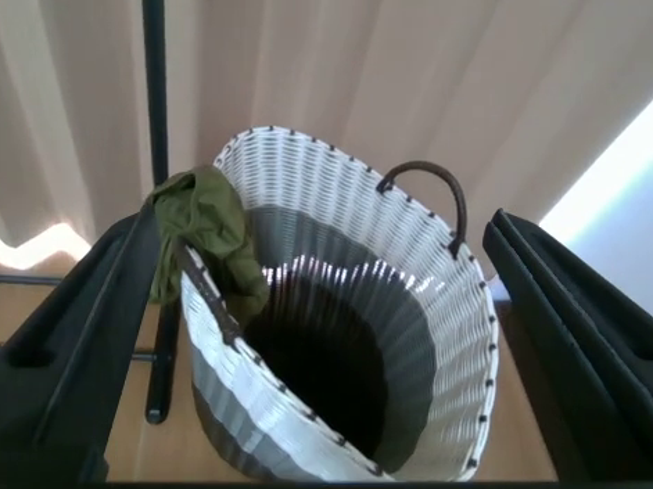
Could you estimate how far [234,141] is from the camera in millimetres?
652

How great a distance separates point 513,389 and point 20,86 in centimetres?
111.4

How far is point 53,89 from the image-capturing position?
2.195ft

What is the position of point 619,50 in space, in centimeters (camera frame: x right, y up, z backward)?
(44.4, 29.6, -71.2)

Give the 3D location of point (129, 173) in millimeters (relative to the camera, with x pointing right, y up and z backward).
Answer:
(-375, 135, -832)

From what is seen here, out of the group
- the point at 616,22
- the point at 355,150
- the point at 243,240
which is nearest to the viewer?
the point at 243,240

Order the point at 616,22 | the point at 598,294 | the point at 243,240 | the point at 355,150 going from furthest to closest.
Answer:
the point at 355,150, the point at 616,22, the point at 243,240, the point at 598,294

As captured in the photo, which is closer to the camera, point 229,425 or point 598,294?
point 598,294

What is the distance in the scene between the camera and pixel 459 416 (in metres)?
0.498

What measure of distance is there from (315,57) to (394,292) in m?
0.383

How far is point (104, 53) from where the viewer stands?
2.098ft

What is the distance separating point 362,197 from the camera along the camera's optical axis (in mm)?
664

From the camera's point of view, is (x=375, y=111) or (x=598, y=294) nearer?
(x=598, y=294)

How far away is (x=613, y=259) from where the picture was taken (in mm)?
847

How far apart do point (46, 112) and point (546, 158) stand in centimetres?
88.6

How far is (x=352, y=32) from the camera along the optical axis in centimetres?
67.8

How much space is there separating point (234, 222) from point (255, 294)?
132 millimetres

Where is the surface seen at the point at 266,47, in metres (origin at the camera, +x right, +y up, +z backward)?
(-0.089, 0.295, -0.669)

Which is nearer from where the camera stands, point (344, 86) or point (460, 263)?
point (460, 263)

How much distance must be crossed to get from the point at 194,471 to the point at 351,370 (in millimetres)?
316

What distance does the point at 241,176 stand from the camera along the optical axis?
704 mm

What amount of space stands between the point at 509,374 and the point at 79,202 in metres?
1.006

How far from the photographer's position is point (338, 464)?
0.391 metres
